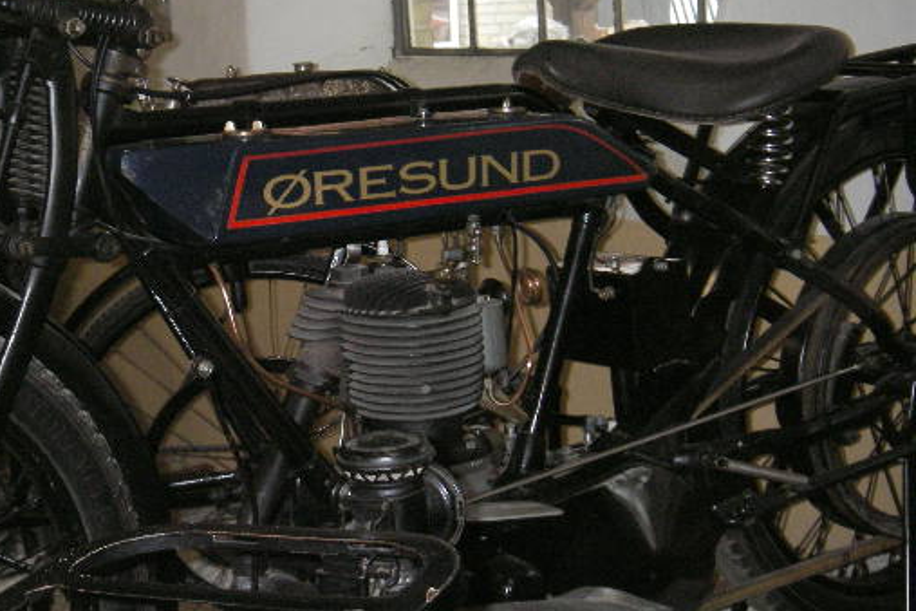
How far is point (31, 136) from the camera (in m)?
1.696
